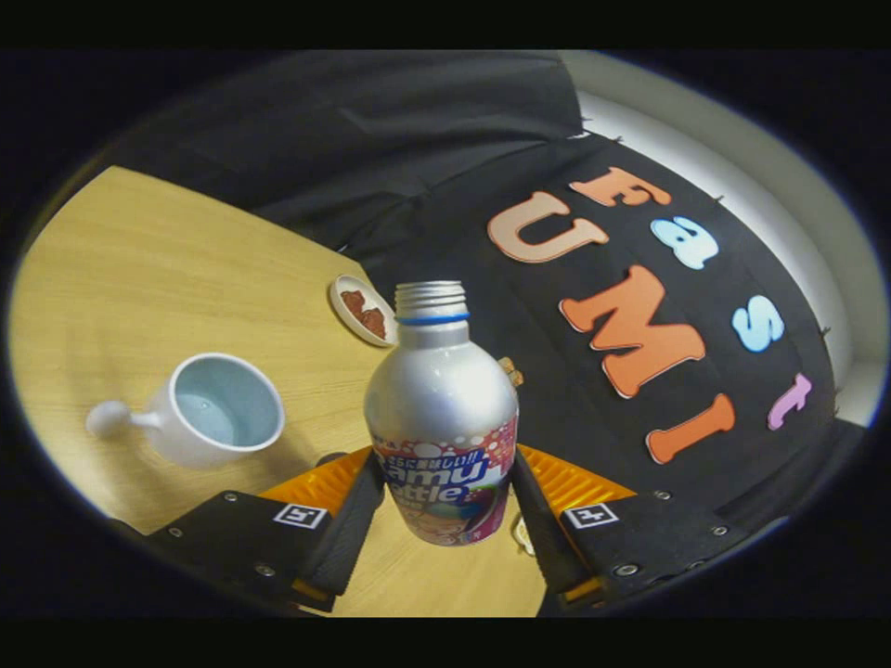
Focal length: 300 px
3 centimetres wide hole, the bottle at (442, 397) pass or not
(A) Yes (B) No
B
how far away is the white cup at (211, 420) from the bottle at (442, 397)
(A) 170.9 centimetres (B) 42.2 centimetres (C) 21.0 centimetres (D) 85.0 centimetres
C
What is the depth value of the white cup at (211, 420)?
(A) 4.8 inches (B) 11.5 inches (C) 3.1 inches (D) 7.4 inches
D
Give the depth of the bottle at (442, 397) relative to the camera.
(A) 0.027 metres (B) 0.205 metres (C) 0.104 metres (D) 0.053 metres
C
